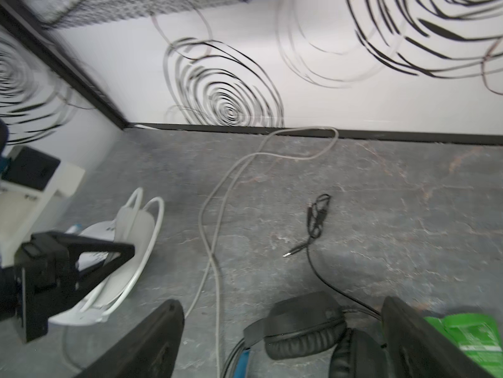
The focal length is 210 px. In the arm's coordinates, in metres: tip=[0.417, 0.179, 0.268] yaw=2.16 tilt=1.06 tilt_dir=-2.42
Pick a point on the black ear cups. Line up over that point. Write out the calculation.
Black ear cups: pixel (302, 327)
Going straight down, the gripper lands at: (314, 324)
Gap right in the image: about -0.012 m
Gap up in the image: about -0.002 m
Image right, in the arm's axes = (cos(yaw), sin(yaw)) = (cos(2.16), sin(2.16)) = (-0.556, 0.831)
Image up, in the arm's axes = (-sin(yaw), cos(yaw)) = (-0.831, -0.556)
Move = gap right * image right + gap up * image up = -0.012 * (-0.556, 0.831) + (-0.002) * (-0.831, -0.556) = (0.008, -0.009) m
Goal = tip + move = (0.417, 0.179) + (0.008, -0.009) = (0.425, 0.170) m
Distance to move = sqrt(0.008^2 + (-0.009)^2) = 0.012 m
Lined up already (within 0.02 m)? 0.012 < 0.02, so yes
